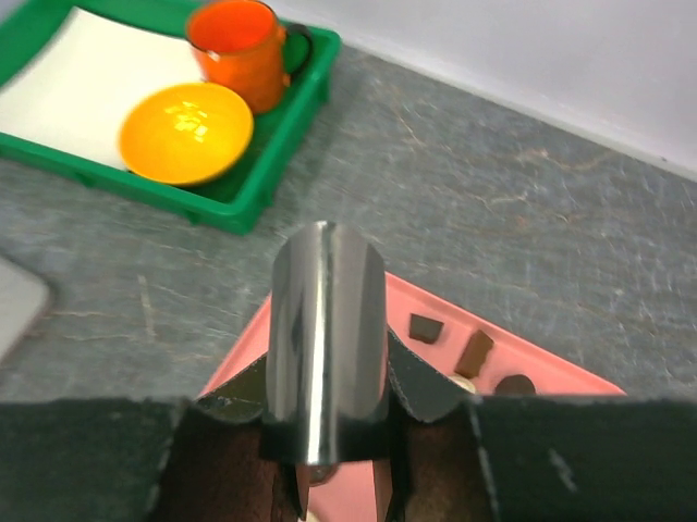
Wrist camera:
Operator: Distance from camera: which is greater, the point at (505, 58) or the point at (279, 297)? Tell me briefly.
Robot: The point at (505, 58) is the more distant one.
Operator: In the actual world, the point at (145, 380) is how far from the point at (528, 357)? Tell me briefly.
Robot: Looks like 31.4 centimetres.
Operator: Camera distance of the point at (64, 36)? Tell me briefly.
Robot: Depth: 51.6 centimetres.
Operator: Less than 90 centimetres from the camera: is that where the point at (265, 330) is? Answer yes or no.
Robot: Yes.
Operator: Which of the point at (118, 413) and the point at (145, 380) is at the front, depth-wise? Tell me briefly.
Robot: The nearer one is the point at (118, 413).
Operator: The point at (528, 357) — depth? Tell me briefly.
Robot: Somewhere near 34.5 centimetres.
